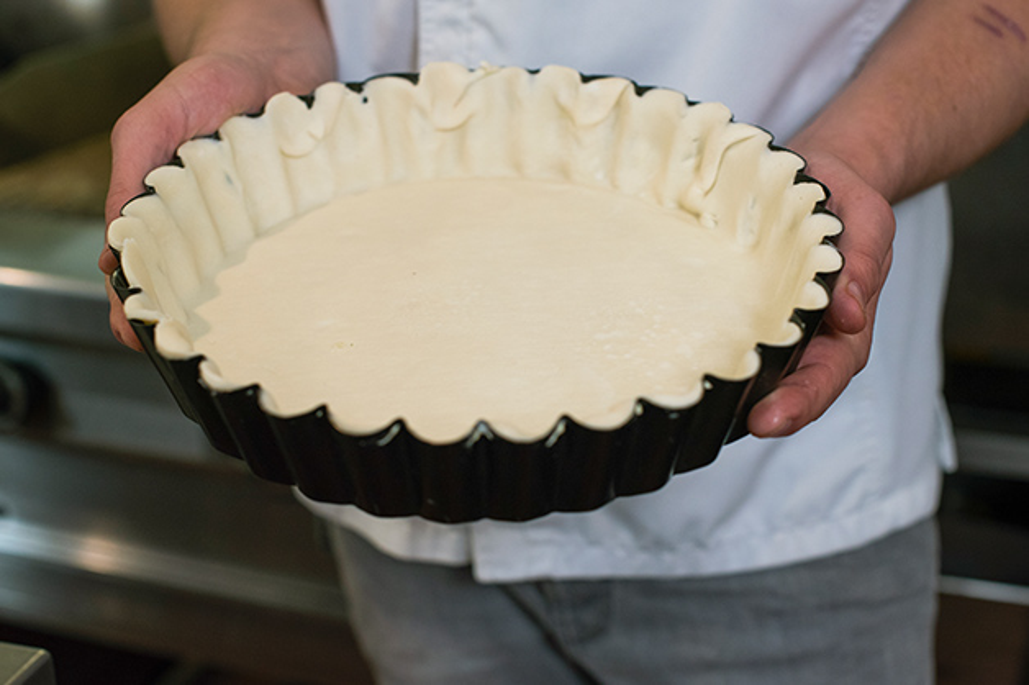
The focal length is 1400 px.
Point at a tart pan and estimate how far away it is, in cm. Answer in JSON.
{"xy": [480, 453], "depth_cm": 42.3}
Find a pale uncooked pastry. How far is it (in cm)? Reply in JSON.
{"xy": [479, 251], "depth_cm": 55.4}
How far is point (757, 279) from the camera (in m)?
0.54
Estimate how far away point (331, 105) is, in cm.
58.8
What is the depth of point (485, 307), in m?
0.52
